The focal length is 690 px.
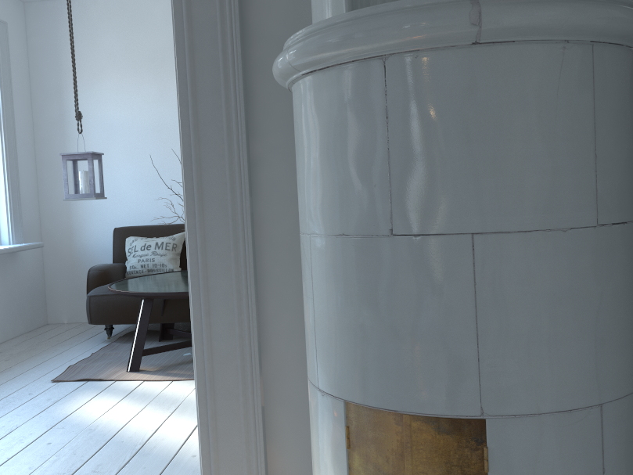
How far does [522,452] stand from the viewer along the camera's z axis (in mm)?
1197

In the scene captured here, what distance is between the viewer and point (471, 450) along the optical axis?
1.21 meters

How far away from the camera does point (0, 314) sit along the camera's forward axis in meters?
5.33

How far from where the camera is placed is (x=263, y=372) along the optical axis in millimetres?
1875

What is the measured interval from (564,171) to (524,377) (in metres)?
0.35

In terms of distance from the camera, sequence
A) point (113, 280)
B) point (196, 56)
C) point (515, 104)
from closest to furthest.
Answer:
point (515, 104), point (196, 56), point (113, 280)

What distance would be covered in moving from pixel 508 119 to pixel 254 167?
2.73ft

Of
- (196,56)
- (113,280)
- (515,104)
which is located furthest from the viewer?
(113,280)

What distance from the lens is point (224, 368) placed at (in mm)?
1829

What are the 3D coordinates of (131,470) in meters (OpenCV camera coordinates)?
(-0.72, 0.90, 2.66)

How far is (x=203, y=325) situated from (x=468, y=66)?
1007 millimetres

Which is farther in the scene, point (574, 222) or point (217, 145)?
point (217, 145)

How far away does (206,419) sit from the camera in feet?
6.06

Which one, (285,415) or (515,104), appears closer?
(515,104)

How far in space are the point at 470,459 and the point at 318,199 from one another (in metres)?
0.55

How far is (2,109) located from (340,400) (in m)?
4.94

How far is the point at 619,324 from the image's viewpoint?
49.4 inches

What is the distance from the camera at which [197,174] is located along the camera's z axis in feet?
5.89

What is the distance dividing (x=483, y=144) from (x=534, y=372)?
0.39m

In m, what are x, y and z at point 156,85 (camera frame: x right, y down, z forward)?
(-1.37, -1.29, 5.87)

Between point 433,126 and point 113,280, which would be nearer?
point 433,126

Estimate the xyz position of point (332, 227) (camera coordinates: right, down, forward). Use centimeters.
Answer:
(3, -2, 132)

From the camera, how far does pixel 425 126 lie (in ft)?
3.88
